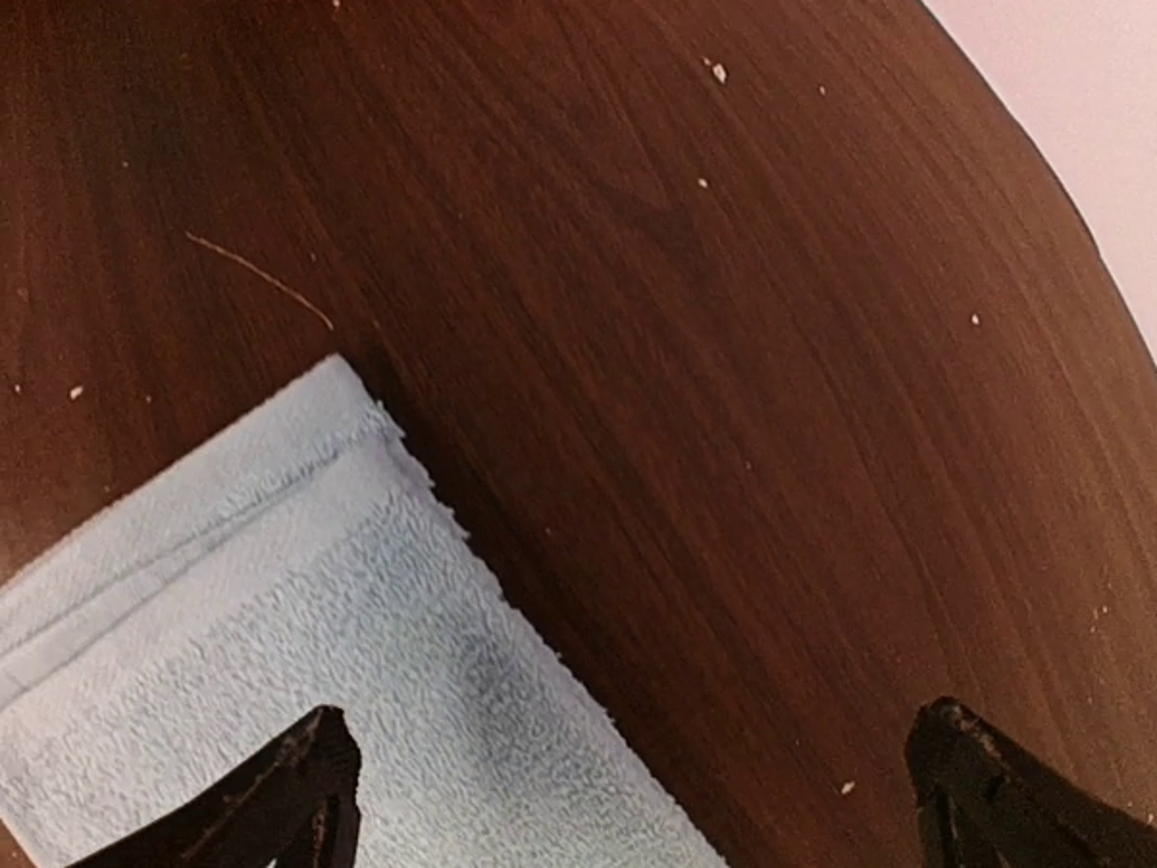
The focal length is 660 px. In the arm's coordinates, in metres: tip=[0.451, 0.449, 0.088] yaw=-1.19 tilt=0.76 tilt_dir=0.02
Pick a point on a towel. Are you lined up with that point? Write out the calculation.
Towel: pixel (289, 574)
Where the gripper would land if lowered straight down: (566, 703)
Offset right in the image ≈ -0.062 m
Offset up in the image ≈ 0.027 m
Image right, in the arm's axes = (cos(yaw), sin(yaw)) = (cos(-1.19), sin(-1.19)) = (0.372, -0.928)
Image up, in the arm's axes = (-sin(yaw), cos(yaw)) = (0.928, 0.372)
Move = offset right * image right + offset up * image up = -0.062 * (0.372, -0.928) + 0.027 * (0.928, 0.372) = (0.002, 0.068) m
New position = tip + move = (0.451, 0.449) + (0.002, 0.068) = (0.453, 0.517) m
Distance to move = sqrt(0.002^2 + 0.068^2) = 0.068 m
Lined up (within 0.02 m)? 0.068 >= 0.02, so no
